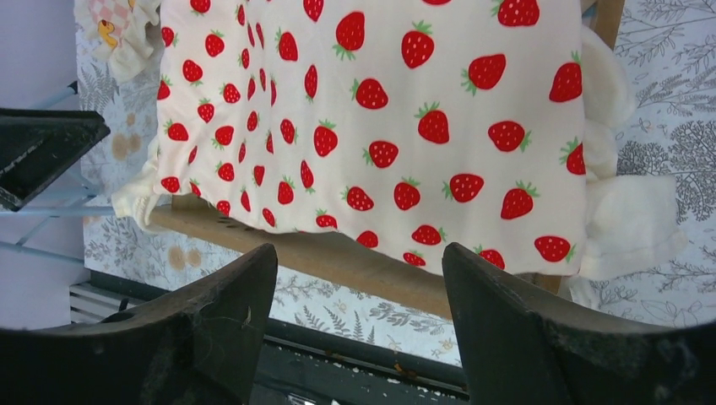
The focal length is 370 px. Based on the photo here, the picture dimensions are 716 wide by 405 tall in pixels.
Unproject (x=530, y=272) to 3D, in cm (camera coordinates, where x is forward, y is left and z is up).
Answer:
(20.4, -9.5, -3.7)

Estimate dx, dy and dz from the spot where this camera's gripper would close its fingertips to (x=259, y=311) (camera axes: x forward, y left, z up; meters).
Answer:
(-0.026, 0.034, -0.017)

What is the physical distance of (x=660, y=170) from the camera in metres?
0.299

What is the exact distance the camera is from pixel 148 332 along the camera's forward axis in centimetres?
6.2

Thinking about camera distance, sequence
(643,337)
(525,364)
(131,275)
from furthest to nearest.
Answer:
1. (131,275)
2. (525,364)
3. (643,337)

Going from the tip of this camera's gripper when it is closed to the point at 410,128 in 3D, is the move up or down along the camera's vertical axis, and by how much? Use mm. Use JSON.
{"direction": "up", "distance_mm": 59}

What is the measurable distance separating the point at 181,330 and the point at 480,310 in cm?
7.7

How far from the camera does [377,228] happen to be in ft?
0.742

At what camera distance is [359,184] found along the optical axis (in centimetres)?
21.4

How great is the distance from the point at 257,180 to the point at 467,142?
6.40 inches

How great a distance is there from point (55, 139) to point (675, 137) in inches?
19.23

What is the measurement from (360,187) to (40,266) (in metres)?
0.750

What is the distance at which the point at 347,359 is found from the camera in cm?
44.9

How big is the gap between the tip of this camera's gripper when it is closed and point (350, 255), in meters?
0.133

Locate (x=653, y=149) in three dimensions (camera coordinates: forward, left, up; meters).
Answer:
(0.300, -0.243, 0.047)

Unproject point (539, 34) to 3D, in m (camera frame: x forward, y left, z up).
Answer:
(0.161, -0.079, 0.077)

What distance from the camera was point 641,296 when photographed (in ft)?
1.020

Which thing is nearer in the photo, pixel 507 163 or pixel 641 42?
pixel 507 163

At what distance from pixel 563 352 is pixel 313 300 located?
0.420m

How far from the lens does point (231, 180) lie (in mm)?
314

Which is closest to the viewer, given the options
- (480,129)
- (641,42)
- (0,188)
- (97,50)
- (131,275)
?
(480,129)

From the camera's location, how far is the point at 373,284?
254 millimetres

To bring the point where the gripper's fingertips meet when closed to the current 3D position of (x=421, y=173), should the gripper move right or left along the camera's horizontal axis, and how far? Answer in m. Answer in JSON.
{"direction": "right", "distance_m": 0.033}

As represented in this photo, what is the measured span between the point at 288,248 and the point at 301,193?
7.1cm

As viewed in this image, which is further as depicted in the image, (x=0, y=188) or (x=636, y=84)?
(x=636, y=84)

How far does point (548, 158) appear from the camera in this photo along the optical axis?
176 mm

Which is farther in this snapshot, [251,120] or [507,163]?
[251,120]
